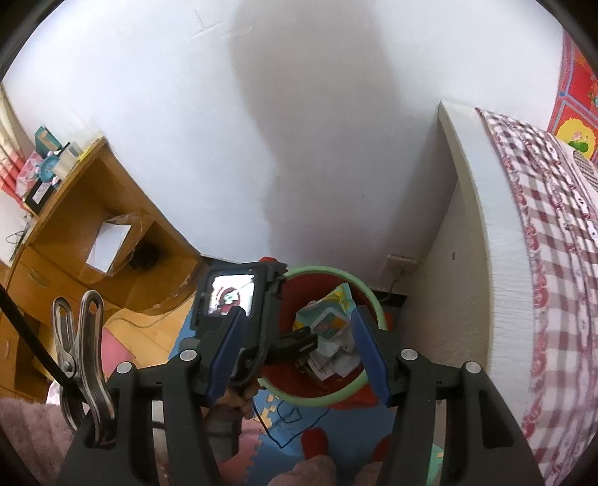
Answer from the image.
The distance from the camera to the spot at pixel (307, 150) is 360 mm.
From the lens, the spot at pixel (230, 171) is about 461 mm away.
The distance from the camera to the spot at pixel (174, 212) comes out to 716 mm.
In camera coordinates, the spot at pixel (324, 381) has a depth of 497 mm.
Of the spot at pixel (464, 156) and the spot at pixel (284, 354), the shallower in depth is the spot at pixel (464, 156).
